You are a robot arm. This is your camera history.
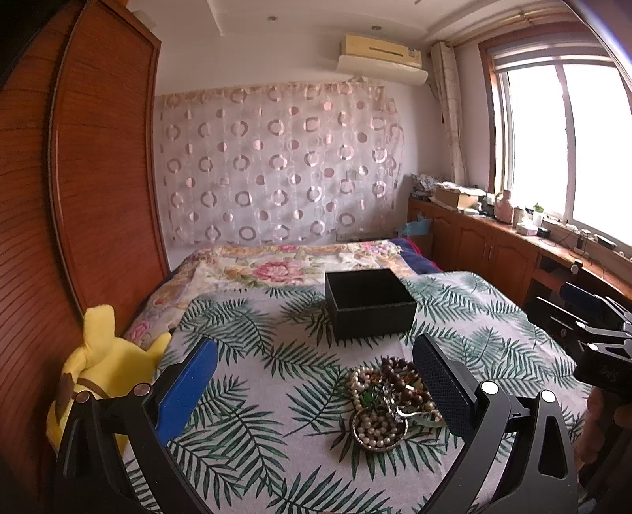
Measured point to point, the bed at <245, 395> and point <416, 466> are twenty-two centimetres apart.
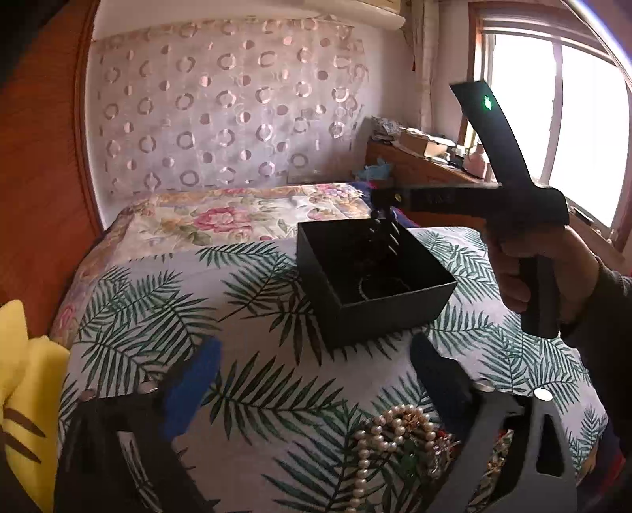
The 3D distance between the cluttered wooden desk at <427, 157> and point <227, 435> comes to one hundred eighty-eight centimetres.
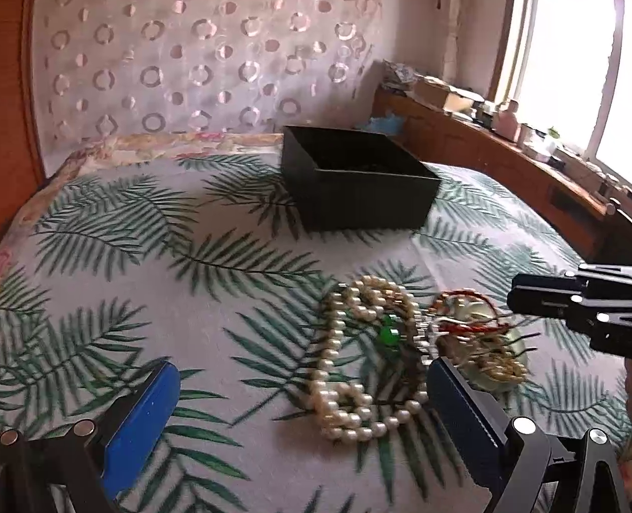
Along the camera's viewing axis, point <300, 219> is twenty-eight centimetres out.
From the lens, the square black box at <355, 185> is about twenty-five centimetres away.
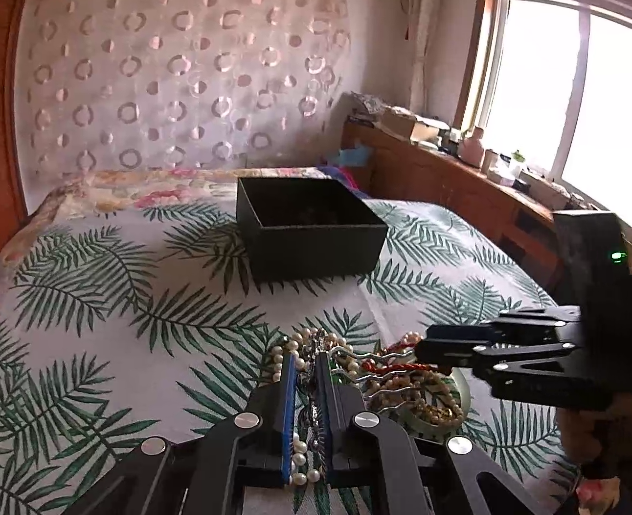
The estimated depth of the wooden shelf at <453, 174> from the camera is one hundred forty-six centimetres.
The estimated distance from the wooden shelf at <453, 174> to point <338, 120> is one hundred fourteen centimetres.
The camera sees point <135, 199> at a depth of one hundred three centimetres.
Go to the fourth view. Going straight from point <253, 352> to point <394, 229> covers twenty-nine centimetres.
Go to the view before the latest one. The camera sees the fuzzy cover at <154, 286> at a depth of nineteen centimetres.
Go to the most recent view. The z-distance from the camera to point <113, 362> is seventeen centimetres.
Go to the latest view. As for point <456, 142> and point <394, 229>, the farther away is point <456, 142>.
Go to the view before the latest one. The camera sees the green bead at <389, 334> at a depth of nineteen centimetres.
